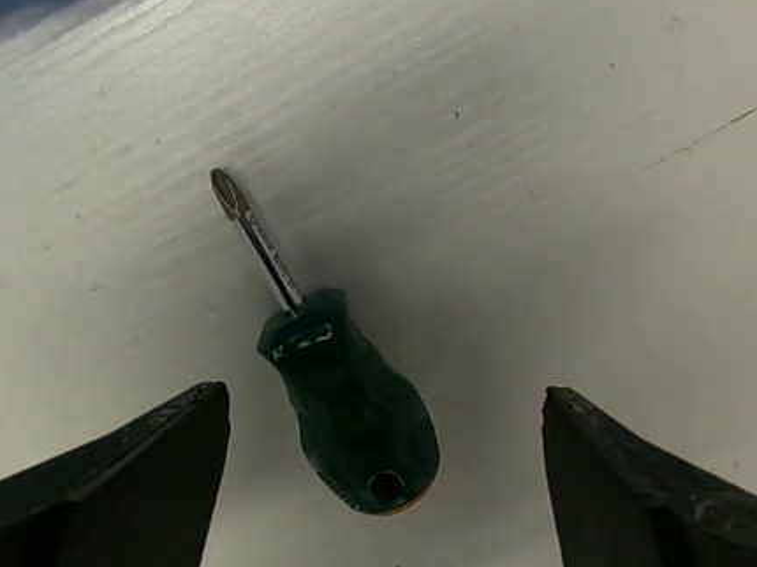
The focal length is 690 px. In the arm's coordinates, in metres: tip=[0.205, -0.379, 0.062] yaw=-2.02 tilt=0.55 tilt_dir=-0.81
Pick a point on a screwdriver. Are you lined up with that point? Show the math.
Screwdriver: at (368, 435)
Where the gripper would land: (366, 355)
Error right in the image ≈ -0.001 m
Error up in the image ≈ -0.019 m
Image right, in the arm's axes = (cos(yaw), sin(yaw)) = (cos(-2.02), sin(-2.02)) = (-0.434, -0.901)
Image up, in the arm's axes = (-sin(yaw), cos(yaw)) = (0.901, -0.434)
Move = error right · image right + error up · image up = -0.001 · (-0.434, -0.901) + (-0.019) · (0.901, -0.434) = (-0.017, 0.009) m
Target = tip + move = (0.205, -0.379) + (-0.017, 0.009) = (0.188, -0.370) m
Distance to move = √((-0.017)² + 0.009²) = 0.019 m
Lined up (within 0.02 m)? 0.019 < 0.02, so yes
